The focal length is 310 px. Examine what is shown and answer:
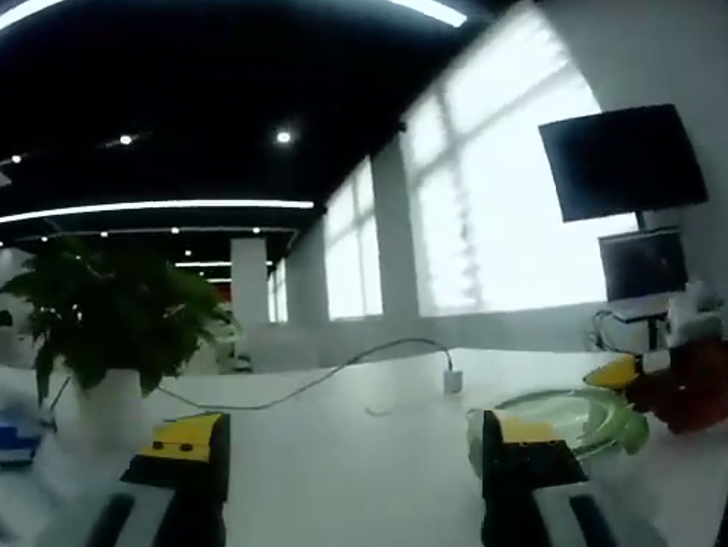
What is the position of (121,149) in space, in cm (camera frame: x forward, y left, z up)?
(240.0, 259.3, 139.2)

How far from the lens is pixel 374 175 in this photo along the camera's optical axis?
3.21 metres

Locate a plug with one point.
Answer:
(452,381)

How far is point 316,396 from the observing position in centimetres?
70.1

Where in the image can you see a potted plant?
[113,319]

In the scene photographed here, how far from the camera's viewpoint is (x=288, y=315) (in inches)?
247.07

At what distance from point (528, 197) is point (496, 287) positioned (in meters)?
0.56

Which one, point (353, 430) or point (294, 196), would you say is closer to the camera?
point (353, 430)

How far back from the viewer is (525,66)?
1.38 m

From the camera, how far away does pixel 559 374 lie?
24.63 inches

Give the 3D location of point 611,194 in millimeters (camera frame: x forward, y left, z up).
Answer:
(756, -810, 267)

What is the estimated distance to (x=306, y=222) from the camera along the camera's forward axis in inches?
211.81

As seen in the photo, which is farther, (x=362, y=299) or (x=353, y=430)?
(x=362, y=299)

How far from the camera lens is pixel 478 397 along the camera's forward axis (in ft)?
1.86

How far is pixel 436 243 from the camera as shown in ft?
7.54

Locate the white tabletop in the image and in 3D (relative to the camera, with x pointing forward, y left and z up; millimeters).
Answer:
(341, 510), at (229, 18, -222)

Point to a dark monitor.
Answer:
(621, 162)

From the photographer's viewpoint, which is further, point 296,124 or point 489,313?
point 296,124

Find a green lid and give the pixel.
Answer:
(562, 421)

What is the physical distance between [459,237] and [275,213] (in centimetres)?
368.4

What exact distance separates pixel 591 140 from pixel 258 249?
5435 mm

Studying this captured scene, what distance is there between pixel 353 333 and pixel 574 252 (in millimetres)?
2719
